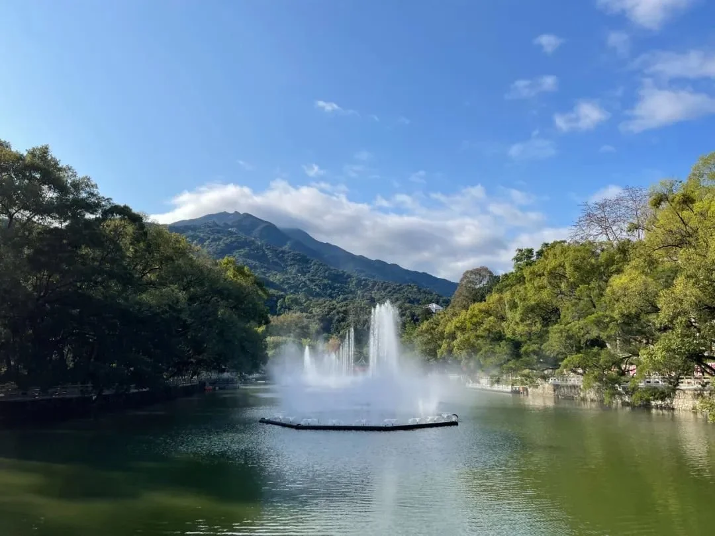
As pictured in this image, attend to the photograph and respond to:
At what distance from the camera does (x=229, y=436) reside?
73.0ft

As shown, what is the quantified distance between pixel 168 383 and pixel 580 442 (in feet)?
98.2

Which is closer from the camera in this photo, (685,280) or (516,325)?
(685,280)

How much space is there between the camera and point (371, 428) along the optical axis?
76.3 ft

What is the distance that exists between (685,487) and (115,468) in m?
15.2

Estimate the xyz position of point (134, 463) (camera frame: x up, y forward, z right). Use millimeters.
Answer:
(-5907, 16469, -6727)

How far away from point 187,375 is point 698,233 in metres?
52.2

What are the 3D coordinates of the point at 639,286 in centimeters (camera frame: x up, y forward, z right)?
(-77, 2231, 1155)

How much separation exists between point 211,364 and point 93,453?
96.6 feet

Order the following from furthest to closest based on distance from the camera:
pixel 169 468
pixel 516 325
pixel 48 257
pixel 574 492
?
pixel 516 325 → pixel 48 257 → pixel 169 468 → pixel 574 492

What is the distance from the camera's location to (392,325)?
6462cm

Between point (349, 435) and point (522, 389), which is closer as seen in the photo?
point (349, 435)

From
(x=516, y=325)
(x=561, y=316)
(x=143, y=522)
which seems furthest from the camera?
(x=516, y=325)

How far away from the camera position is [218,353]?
1560 inches

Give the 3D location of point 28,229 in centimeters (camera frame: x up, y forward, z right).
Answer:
(185, 2611, -1574)

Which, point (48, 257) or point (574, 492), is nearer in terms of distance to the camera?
point (574, 492)

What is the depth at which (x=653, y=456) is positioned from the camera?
16953 mm

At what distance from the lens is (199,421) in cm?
2830

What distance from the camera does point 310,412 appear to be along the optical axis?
30.7 meters

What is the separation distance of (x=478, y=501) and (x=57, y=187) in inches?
943

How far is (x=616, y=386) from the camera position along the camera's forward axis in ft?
96.4

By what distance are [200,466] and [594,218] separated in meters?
37.2

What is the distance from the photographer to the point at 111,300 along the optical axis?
2889cm
